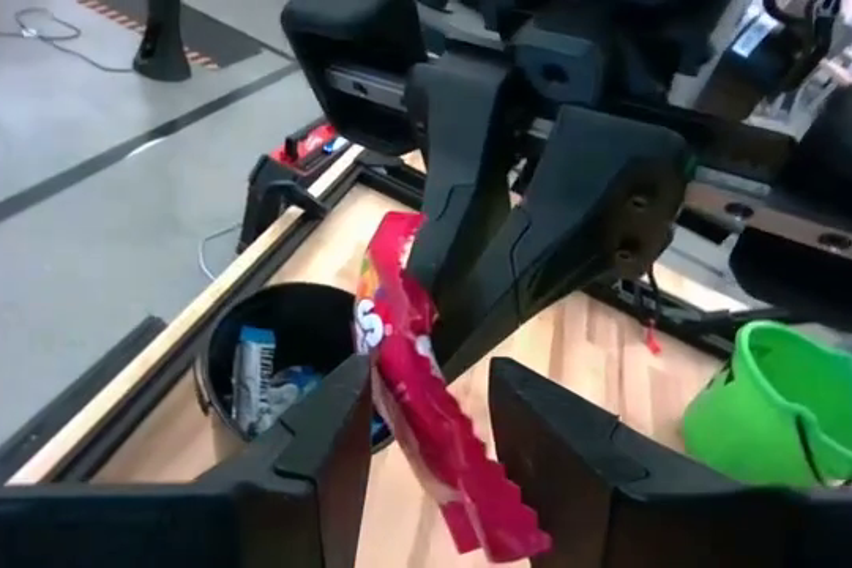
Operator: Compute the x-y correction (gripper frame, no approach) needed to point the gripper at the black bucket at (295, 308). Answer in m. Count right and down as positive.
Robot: -0.082, 0.095
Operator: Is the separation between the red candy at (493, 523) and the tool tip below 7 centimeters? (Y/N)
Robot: Y.
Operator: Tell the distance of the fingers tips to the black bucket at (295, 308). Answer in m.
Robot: 0.299
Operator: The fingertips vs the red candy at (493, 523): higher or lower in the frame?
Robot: Higher.
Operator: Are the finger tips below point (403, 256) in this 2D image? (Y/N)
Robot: Y.
